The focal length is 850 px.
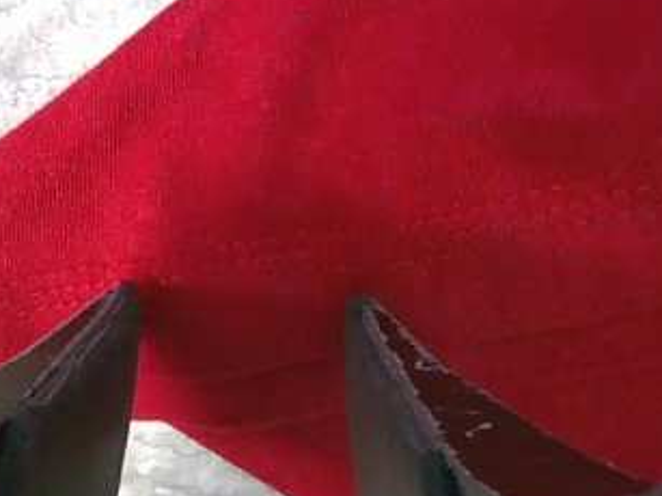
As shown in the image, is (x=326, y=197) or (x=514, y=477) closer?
(x=514, y=477)

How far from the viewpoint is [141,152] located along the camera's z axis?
145mm

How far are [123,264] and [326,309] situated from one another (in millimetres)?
38

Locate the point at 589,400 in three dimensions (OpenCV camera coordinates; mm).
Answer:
(44, 26, 147)

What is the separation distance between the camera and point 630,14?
0.126 m

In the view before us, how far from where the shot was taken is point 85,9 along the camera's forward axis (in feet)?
0.485

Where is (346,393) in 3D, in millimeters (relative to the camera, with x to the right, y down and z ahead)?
(2, 26, 154)

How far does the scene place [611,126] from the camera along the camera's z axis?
0.428 feet

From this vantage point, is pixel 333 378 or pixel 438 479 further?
pixel 333 378

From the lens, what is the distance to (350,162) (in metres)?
0.139

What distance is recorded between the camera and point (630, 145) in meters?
0.131

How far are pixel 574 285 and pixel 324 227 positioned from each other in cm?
4.1

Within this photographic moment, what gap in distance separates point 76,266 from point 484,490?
0.105 m

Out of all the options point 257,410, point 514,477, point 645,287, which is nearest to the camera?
point 514,477

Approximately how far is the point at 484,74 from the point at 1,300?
97 mm

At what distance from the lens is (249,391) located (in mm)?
158

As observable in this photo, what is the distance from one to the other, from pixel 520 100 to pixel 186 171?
0.185 ft

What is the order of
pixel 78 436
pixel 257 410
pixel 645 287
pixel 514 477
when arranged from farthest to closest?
pixel 257 410, pixel 645 287, pixel 78 436, pixel 514 477

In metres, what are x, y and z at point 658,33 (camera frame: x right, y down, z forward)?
(0.048, -0.032, 0.126)

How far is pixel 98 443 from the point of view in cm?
11.9

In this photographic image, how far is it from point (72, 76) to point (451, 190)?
0.072 m

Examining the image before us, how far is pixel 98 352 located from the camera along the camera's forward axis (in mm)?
118

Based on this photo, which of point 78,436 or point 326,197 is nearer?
point 78,436
